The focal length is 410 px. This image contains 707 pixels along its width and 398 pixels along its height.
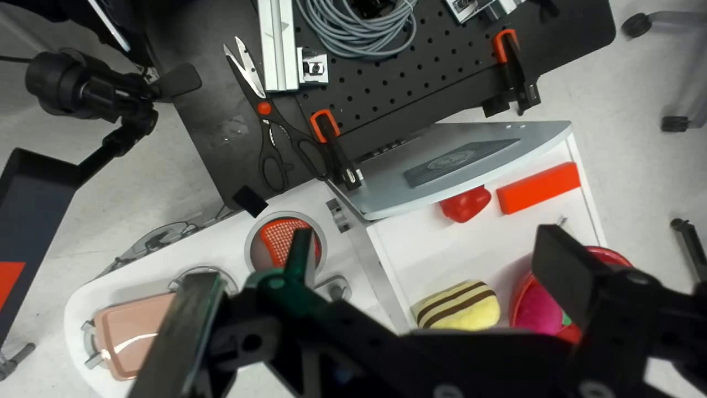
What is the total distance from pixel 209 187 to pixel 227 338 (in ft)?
3.700

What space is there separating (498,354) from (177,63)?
0.504m

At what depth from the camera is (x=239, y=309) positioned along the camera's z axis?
11.2 cm

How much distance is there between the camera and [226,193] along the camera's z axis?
0.521 metres

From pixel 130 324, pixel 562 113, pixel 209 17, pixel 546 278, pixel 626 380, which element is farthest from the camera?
pixel 562 113

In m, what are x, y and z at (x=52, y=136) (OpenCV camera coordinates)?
(-0.796, -0.166, 1.074)

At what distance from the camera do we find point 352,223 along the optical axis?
589mm

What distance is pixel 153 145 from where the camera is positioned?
112.1 centimetres

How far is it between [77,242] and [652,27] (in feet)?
6.376

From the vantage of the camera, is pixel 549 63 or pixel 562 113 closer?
pixel 549 63

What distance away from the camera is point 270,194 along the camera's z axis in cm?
53.2

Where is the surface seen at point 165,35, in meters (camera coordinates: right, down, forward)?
(-0.220, -0.193, 0.479)

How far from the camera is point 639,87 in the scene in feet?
4.628

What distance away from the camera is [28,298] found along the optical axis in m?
1.135

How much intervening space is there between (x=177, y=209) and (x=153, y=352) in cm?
117.3

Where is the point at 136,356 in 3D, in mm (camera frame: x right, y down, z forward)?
(-404, 295, 760)

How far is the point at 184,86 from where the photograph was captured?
48.7 cm

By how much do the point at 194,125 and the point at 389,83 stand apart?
0.821 ft

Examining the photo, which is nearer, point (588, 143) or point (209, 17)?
point (209, 17)

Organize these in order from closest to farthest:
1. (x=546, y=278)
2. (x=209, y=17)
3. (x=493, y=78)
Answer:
(x=546, y=278)
(x=209, y=17)
(x=493, y=78)

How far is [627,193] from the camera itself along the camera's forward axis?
1466 mm

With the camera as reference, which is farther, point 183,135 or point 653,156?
point 653,156
